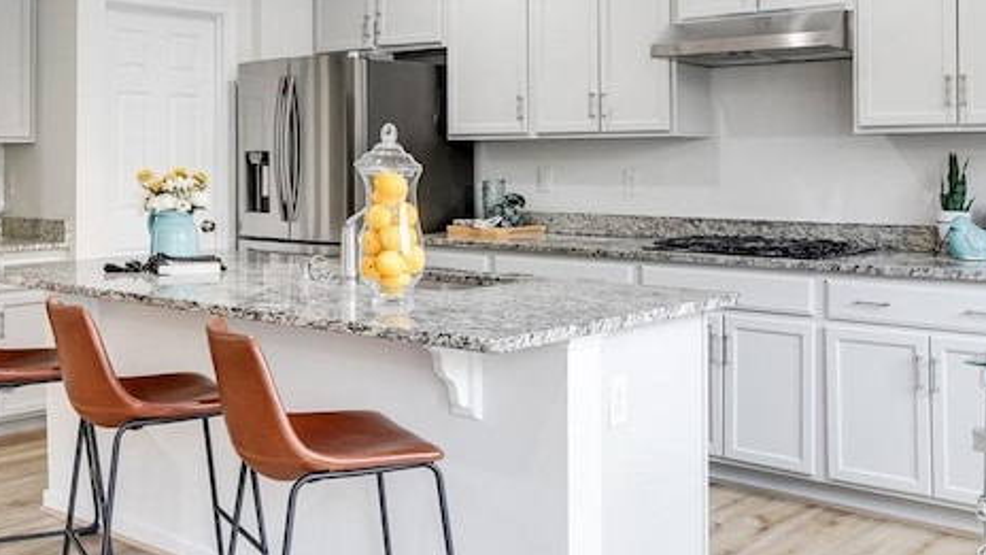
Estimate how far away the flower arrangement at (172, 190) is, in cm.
365.4
